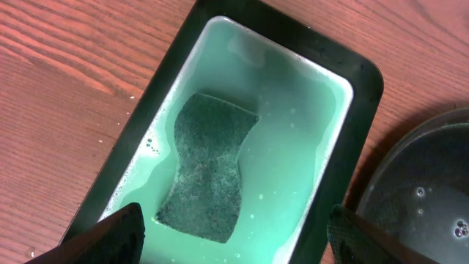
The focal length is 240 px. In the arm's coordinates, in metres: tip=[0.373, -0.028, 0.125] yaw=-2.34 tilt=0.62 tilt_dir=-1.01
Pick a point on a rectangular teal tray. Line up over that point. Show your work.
Rectangular teal tray: at (337, 95)
Spot straight below the gripper: (214, 191)
Gap right in the picture ≈ 0.127 m
Gap up in the picture ≈ 0.093 m
Picture right, in the arm's axes = (cos(yaw), sin(yaw)) = (cos(-2.34), sin(-2.34)) = (-0.696, -0.718)
Picture up, in the arm's axes = (-sin(yaw), cos(yaw)) = (0.718, -0.696)
Move = gap right × picture right + gap up × picture up = 0.127 × (-0.696, -0.718) + 0.093 × (0.718, -0.696) = (-0.022, -0.156) m
New position = tip + move = (0.373, -0.028) + (-0.022, -0.156) = (0.351, -0.184) m
Distance to move = √((-0.022)² + (-0.156)²) = 0.158 m
Lined up before the move (within 0.02 m)? 0.158 ≥ 0.02, so no
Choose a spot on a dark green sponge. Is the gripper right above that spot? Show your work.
Dark green sponge: at (209, 165)
Spot straight below the gripper: (214, 191)
Gap right in the picture ≈ -0.006 m
Gap up in the picture ≈ 0.021 m
Picture right, in the arm's axes = (cos(yaw), sin(yaw)) = (cos(-2.34), sin(-2.34)) = (-0.696, -0.718)
Picture up, in the arm's axes = (-sin(yaw), cos(yaw)) = (0.718, -0.696)
Move = gap right × picture right + gap up × picture up = -0.006 × (-0.696, -0.718) + 0.021 × (0.718, -0.696) = (0.019, -0.010) m
New position = tip + move = (0.373, -0.028) + (0.019, -0.010) = (0.392, -0.038) m
Distance to move = √(0.019² + (-0.010)²) = 0.021 m
Lined up (within 0.02 m)? 0.021 ≥ 0.02, so no
